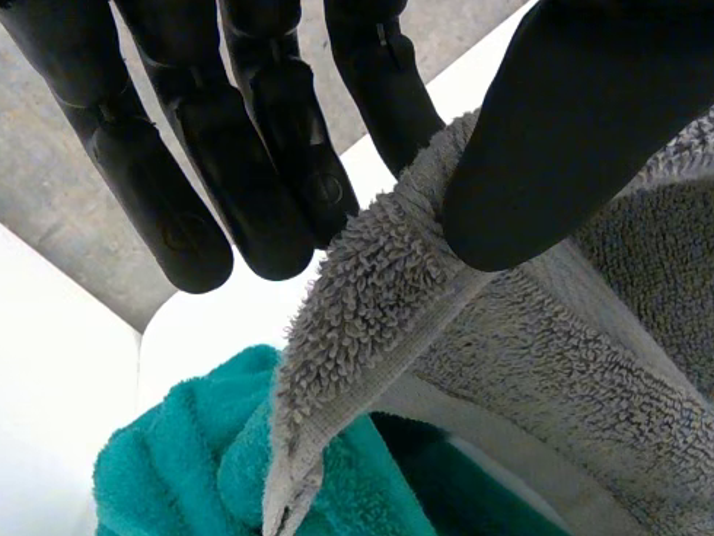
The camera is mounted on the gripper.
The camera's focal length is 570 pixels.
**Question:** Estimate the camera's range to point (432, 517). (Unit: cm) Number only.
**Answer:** 24.5

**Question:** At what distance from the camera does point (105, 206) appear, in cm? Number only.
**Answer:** 57.9

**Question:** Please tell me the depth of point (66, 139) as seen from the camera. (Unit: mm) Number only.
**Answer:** 542

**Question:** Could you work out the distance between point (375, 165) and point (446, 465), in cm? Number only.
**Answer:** 34.5

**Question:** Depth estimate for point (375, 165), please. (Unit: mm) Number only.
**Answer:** 551

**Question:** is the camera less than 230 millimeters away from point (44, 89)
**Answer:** nope

